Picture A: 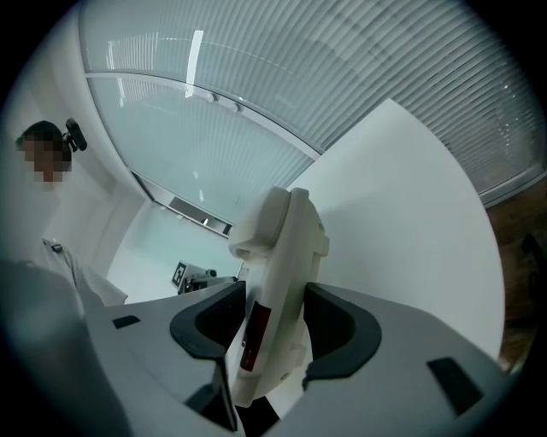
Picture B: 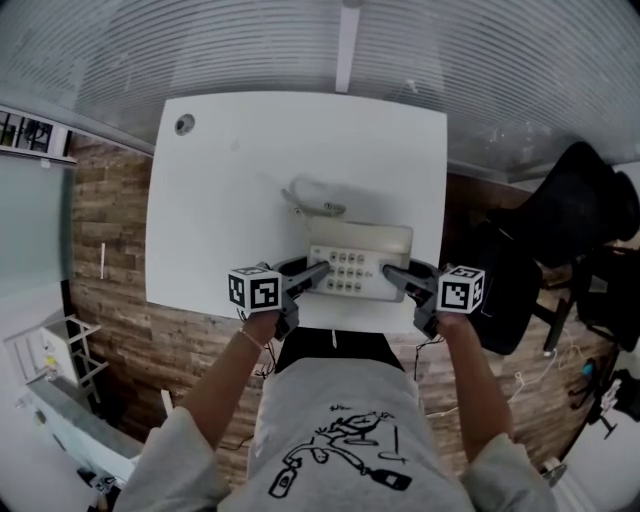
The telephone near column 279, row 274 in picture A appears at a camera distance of 3.3 in.
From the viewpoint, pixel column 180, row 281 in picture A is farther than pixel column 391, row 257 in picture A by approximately 4.7 in.
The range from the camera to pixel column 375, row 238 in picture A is 5.3 in.
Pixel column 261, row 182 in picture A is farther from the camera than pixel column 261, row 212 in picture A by 21.4 in.
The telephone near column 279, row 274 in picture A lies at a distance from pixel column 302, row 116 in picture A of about 17.0 in.
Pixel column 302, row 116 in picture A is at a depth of 13.0 in.
